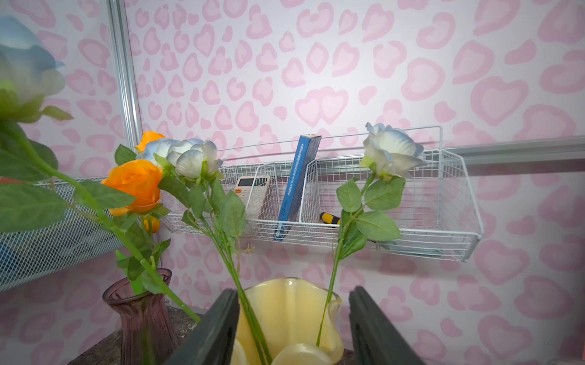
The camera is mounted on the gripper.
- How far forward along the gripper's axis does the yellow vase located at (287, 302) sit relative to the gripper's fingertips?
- 12.9cm or so.
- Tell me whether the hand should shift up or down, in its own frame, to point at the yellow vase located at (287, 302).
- It's down.
